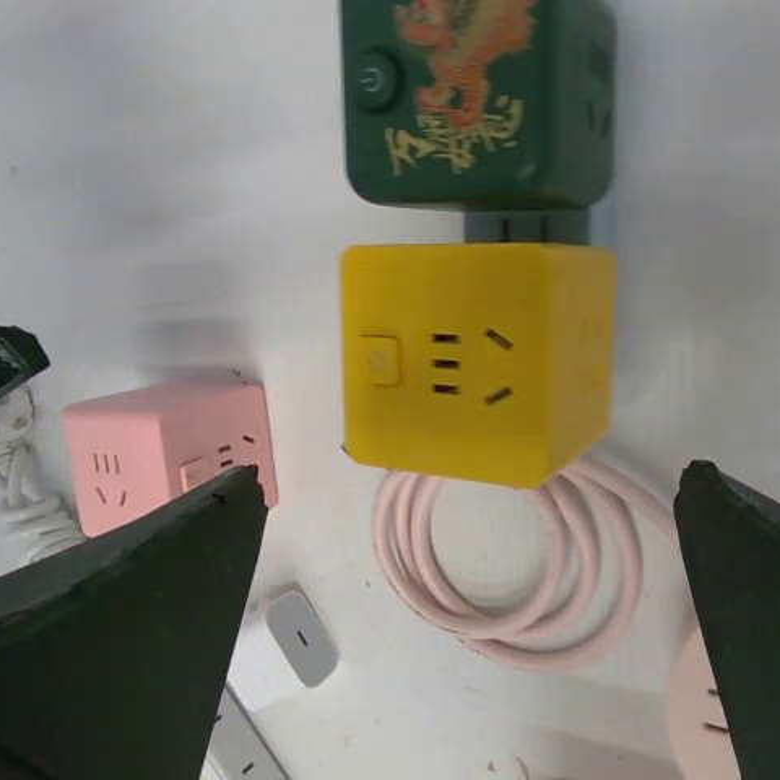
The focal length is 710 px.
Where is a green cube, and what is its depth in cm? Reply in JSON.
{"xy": [476, 73], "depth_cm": 16.1}
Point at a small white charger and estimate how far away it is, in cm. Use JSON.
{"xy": [285, 657], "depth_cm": 30.7}
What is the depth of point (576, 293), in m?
0.180
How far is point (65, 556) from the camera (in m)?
0.095
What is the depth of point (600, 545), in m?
0.264
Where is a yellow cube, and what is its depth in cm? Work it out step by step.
Pixel: (476, 320)
Edge pixels: (478, 244), (478, 480)
Span in pixels = 480 − 244 = 236 px
True span ≈ 5.8 cm
Distance = focal length × true span / span in pixels = 710 × 5.8 / 236 = 17.4 cm
